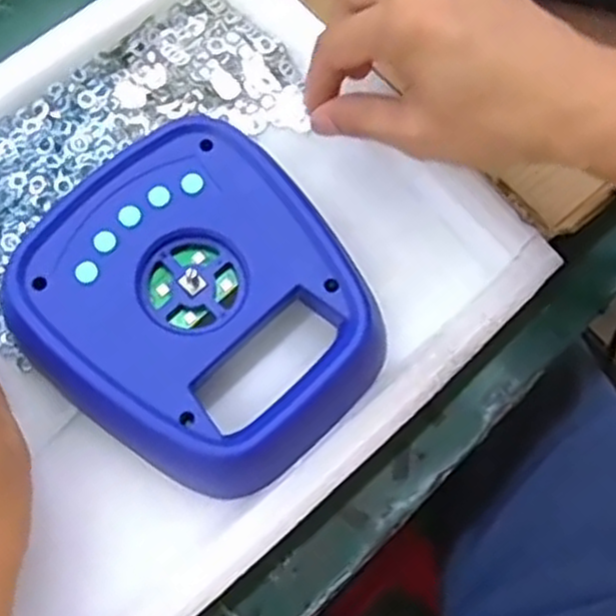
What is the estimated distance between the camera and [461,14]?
1.105 feet

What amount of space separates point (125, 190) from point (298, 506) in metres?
0.179

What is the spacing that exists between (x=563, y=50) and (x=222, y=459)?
0.769 ft

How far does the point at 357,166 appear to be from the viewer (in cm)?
44.3

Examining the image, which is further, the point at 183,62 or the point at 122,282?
the point at 183,62

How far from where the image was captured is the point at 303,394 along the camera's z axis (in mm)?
367

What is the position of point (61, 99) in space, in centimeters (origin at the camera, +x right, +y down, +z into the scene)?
(-14.5, -12.1, 43.0)

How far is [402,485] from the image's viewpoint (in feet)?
1.341

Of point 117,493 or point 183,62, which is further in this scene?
point 183,62

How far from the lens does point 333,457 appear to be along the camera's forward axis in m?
0.369

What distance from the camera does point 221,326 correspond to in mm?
373

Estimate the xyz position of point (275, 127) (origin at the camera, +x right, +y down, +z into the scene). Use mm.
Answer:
(-20, -106, 447)

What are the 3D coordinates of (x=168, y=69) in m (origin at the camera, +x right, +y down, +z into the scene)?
(-0.084, -0.141, 0.444)

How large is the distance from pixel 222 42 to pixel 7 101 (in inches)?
5.19

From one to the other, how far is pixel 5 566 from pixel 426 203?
0.944 feet

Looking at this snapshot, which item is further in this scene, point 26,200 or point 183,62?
point 183,62

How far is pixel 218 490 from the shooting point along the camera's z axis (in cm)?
36.9

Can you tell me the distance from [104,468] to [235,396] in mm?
78

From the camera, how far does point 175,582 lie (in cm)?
36.0

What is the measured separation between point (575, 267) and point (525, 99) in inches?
5.90

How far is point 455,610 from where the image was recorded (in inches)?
22.49
